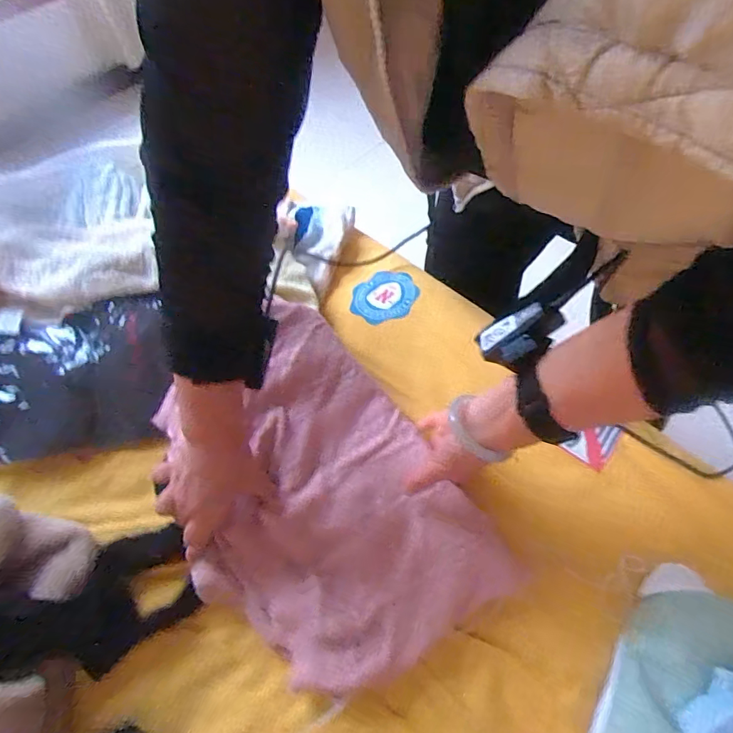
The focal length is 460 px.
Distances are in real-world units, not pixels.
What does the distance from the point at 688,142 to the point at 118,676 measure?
54.9 cm

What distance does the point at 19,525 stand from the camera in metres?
0.45

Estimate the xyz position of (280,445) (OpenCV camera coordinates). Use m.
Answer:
(-0.089, 0.081, 0.472)

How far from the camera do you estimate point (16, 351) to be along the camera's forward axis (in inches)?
20.65

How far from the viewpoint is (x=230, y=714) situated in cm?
40.7

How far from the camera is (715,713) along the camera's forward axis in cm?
35.0

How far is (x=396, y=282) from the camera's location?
618mm

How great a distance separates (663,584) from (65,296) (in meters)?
0.70

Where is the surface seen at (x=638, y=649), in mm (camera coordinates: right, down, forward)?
(238, 248, 401)

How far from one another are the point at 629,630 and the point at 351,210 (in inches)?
23.32

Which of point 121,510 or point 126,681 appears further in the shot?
point 121,510

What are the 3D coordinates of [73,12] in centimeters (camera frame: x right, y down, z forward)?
(-91.9, -111.2, 143.8)

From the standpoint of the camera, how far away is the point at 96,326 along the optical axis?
20.49 inches

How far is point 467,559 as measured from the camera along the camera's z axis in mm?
437

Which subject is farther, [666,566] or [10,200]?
[10,200]

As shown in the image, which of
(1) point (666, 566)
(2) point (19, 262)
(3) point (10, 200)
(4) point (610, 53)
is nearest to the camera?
(4) point (610, 53)

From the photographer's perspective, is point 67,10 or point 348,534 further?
point 67,10

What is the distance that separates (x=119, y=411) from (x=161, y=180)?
1.058 feet

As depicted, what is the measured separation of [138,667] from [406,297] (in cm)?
49.0

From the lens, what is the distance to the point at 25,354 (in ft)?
1.72

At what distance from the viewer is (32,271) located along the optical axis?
543mm

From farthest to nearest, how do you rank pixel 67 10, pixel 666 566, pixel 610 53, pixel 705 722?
pixel 67 10, pixel 666 566, pixel 705 722, pixel 610 53

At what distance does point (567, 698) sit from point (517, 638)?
0.196 ft
